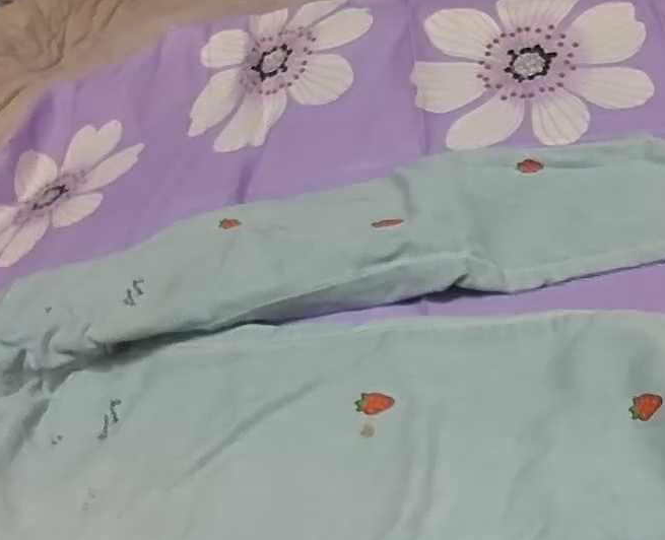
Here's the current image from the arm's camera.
Say the depth of the spot at x=529, y=19. Use cm. Format: JSON
=> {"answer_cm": 60.6}
Does the spot at x=502, y=132 lie beyond 30 cm of the camera? Format: JSON
=> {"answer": true}
Report the point-to-point distance between the spot at x=318, y=254 and the spot at x=259, y=399. Use cm. Format: JSON
=> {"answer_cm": 10.4}
camera to the spot at x=220, y=329 distance pls
Use cm. Format: JSON
=> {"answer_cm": 41.2}
Which sits further from the lens, the spot at x=126, y=58 or the spot at x=318, y=254? Format: JSON
=> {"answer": "spot at x=126, y=58"}
Guess how far the spot at x=634, y=30 is from the lens. Use cm. Format: JSON
=> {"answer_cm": 55.8}
Give me the range from the camera to the spot at x=259, y=399. Use cm. Format: JSON
=> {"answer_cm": 35.9}
